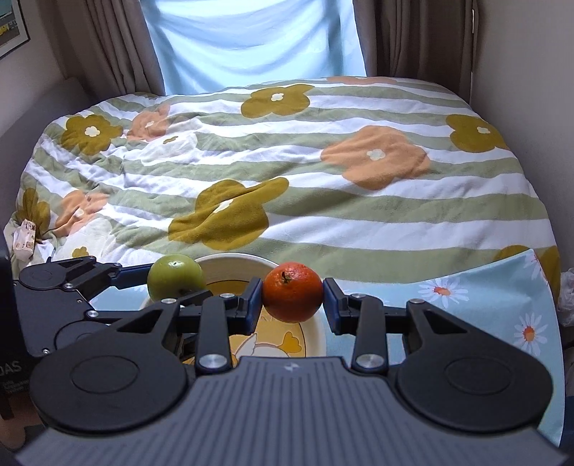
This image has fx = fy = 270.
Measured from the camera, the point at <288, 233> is 55.7 centimeters away.
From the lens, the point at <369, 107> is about 83.2 centimeters away.
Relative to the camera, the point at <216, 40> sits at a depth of 115.4 centimeters.
